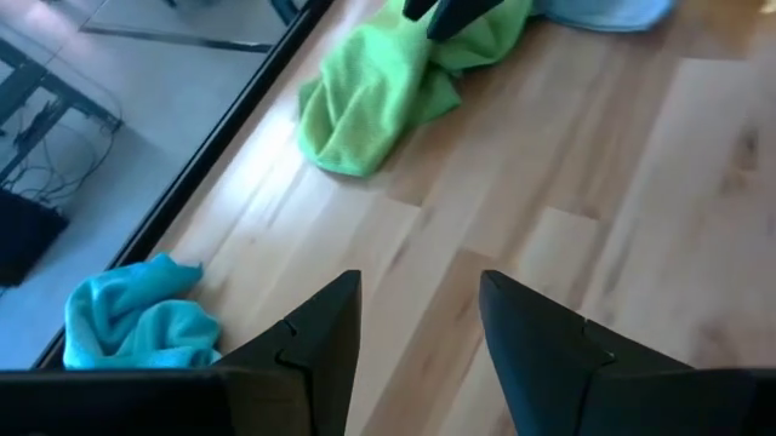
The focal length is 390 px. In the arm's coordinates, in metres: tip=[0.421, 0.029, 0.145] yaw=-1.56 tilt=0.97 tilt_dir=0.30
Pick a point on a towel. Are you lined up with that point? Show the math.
Towel: at (133, 328)
Going straight down, the gripper lands at: (511, 384)
Offset right in the picture ≈ -0.304 m
Offset up in the picture ≈ 0.060 m
Picture right, in the arm's axes = (cos(yaw), sin(yaw)) = (cos(-1.56), sin(-1.56)) = (0.011, -1.000)
Picture up, in the arm's axes = (-sin(yaw), cos(yaw)) = (1.000, 0.011)
Move = offset right × picture right + offset up × picture up = -0.304 × (0.011, -1.000) + 0.060 × (1.000, 0.011) = (0.057, 0.305) m
New position = tip + move = (0.421, 0.029) + (0.057, 0.305) = (0.478, 0.334) m
Distance to move = √(0.057² + 0.305²) = 0.310 m
Lined up (within 0.02 m)? 0.310 ≥ 0.02, so no
